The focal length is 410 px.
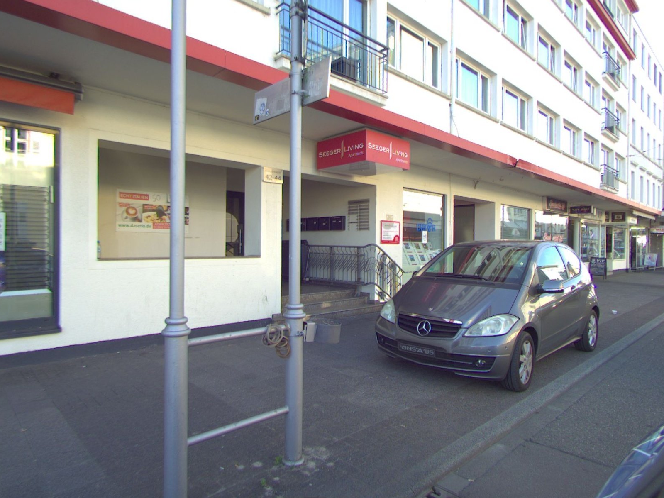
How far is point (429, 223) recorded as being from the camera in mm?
10675

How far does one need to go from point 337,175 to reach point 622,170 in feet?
81.2

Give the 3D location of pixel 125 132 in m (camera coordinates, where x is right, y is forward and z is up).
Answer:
(-2.75, 5.36, 1.49)

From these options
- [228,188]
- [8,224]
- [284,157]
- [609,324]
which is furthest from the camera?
[228,188]

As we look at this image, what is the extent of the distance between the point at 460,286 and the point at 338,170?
403cm

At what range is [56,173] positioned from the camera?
486cm

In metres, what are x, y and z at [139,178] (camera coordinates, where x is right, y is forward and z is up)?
(-3.56, 7.47, 1.26)

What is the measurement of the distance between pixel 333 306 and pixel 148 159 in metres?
4.47

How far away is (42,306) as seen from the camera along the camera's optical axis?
4.87m

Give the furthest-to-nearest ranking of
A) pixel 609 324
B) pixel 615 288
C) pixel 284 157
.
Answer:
pixel 615 288, pixel 609 324, pixel 284 157

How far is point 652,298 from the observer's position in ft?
41.0

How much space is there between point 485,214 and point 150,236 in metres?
10.3

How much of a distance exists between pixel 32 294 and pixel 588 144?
23.1m

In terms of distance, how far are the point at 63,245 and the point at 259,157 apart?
3.20 meters

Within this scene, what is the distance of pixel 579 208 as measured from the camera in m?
18.0

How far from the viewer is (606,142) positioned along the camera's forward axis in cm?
2269

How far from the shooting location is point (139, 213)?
24.4 ft

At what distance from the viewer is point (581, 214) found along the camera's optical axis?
766 inches

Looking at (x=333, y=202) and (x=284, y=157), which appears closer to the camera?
(x=284, y=157)

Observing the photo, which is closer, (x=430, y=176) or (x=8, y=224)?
(x=8, y=224)

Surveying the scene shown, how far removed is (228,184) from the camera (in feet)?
34.5

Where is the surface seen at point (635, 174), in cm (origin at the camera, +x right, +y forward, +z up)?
(1988, 2781, 473)

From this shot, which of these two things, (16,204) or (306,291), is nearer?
(16,204)
